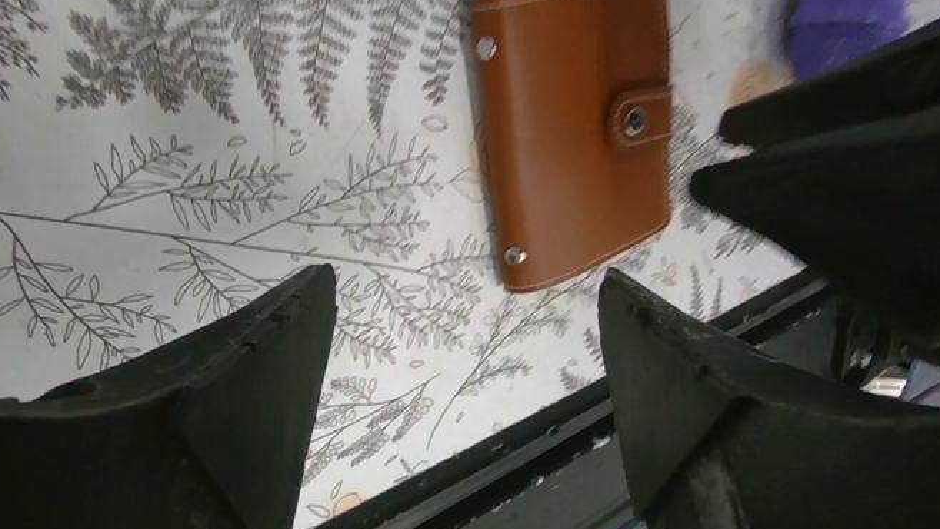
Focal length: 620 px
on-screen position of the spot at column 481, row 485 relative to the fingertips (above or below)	Below
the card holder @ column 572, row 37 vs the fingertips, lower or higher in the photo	Higher
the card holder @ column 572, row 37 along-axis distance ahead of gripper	9.2 centimetres
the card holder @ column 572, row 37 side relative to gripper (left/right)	Right
